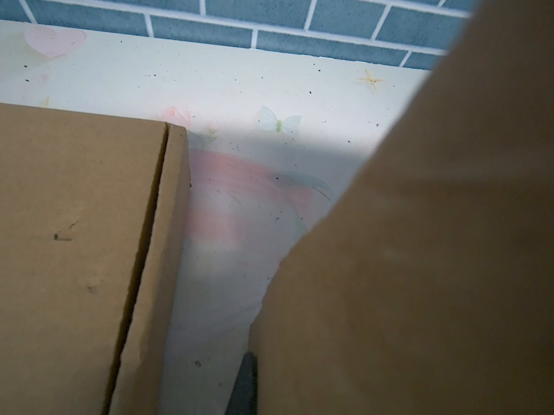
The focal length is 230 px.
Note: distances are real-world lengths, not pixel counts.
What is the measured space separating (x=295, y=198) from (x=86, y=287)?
0.470 ft

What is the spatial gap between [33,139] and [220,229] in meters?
0.106

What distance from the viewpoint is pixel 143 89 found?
8.49 inches

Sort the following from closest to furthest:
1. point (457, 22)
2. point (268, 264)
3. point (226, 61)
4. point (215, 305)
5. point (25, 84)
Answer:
point (215, 305) → point (268, 264) → point (25, 84) → point (226, 61) → point (457, 22)

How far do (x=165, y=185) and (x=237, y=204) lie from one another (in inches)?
2.75

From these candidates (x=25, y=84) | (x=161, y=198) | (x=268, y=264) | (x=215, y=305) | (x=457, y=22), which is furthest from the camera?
(x=457, y=22)

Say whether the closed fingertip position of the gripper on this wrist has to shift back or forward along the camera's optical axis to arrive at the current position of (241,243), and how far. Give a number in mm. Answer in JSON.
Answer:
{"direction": "forward", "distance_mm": 70}

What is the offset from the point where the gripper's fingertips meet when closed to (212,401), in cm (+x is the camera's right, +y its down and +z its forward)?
(-2.5, 3.6, 2.3)

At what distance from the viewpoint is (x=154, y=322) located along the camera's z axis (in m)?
0.087

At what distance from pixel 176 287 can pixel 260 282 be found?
0.174 ft

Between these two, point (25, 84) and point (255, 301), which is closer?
point (255, 301)

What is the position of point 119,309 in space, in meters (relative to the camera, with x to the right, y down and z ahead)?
(-0.060, 0.036, 0.081)

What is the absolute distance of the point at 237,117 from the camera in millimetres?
223

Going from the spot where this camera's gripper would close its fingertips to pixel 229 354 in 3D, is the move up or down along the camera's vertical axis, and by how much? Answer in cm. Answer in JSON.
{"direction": "down", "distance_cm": 2.0}

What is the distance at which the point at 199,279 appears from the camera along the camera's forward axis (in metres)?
0.141

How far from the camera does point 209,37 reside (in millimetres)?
302

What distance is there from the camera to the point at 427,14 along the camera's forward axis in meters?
0.324

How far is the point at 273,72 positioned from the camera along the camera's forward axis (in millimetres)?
270

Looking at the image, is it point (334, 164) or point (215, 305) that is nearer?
point (215, 305)

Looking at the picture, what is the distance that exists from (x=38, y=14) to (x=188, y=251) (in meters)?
0.324

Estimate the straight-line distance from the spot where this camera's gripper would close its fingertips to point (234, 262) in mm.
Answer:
70

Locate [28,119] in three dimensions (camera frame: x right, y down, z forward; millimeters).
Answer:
(-126, -42, 111)

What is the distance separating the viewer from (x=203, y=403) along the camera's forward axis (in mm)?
111

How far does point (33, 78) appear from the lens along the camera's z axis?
195 mm

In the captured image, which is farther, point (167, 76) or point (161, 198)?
point (167, 76)

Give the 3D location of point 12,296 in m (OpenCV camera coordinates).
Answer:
(-0.096, 0.030, 0.074)

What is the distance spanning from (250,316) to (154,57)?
0.256m
